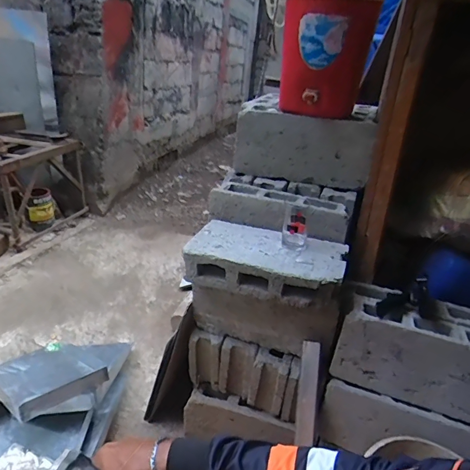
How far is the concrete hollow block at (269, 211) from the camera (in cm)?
114.0
